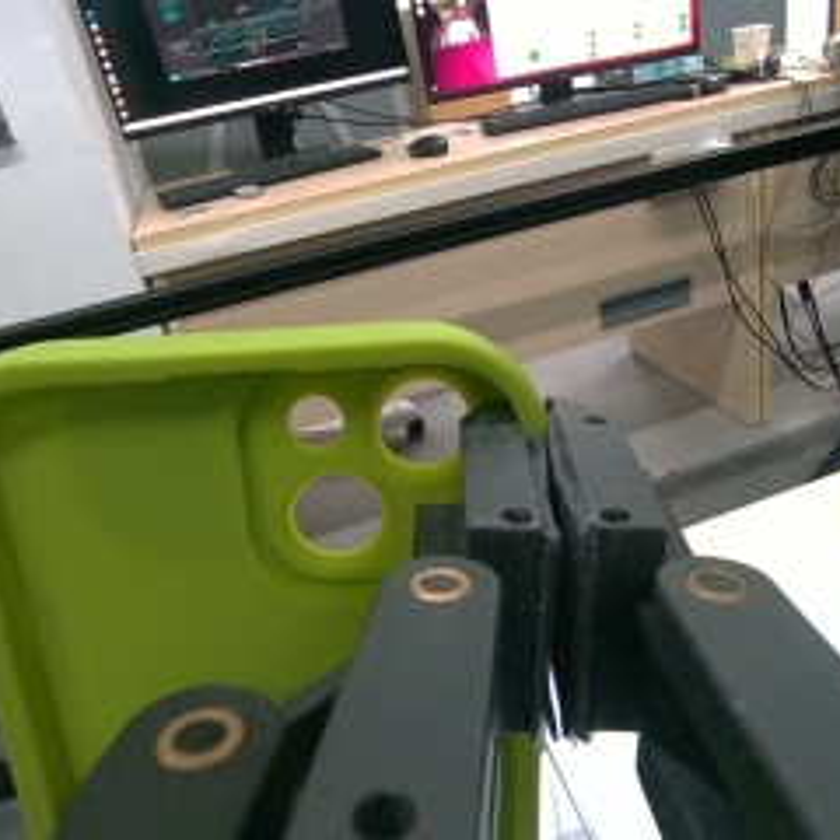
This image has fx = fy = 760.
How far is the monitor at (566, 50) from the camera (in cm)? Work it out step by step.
Physical size ≈ 63.3 cm
Opposite edges: (418, 50), (698, 50)
Size in pixels = 698 − 418 = 280 px
Distance from the camera = focal length × physical size / size in pixels = 760 × 63.3 / 280 = 171.8 cm
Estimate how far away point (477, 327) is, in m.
1.51
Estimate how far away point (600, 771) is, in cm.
36.2
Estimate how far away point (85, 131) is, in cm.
111.9
